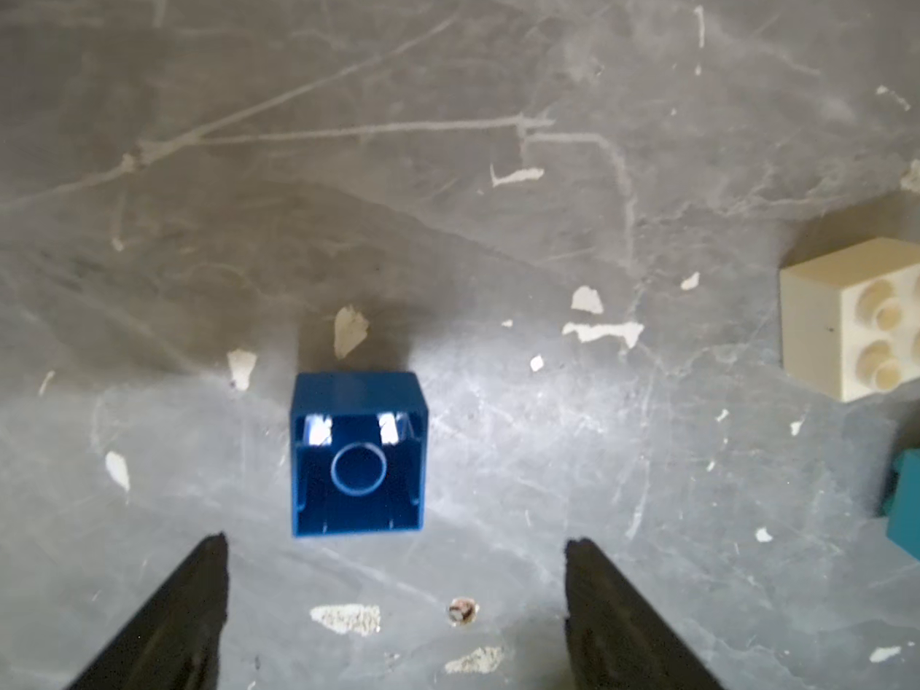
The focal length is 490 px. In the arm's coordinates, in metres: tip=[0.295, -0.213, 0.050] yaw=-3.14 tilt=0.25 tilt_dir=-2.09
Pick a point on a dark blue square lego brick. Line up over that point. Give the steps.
Dark blue square lego brick: pixel (358, 422)
Going straight down, the gripper lands at: (376, 487)
Gap right in the image: about -0.004 m
Gap up in the image: about 0.017 m
Image right, in the arm's axes = (cos(yaw), sin(yaw)) = (cos(-3.14), sin(-3.14)) = (-1.000, -0.002)
Image up, in the arm's axes = (-sin(yaw), cos(yaw)) = (0.002, -1.000)
Move = gap right * image right + gap up * image up = -0.004 * (-1.000, -0.002) + 0.017 * (0.002, -1.000) = (0.004, -0.017) m
Target = tip + move = (0.295, -0.213) + (0.004, -0.017) = (0.299, -0.230) m
Length of the move = sqrt(0.004^2 + (-0.017)^2) = 0.017 m
Lined up to begin with (within 0.02 m)? 0.017 < 0.02, so yes
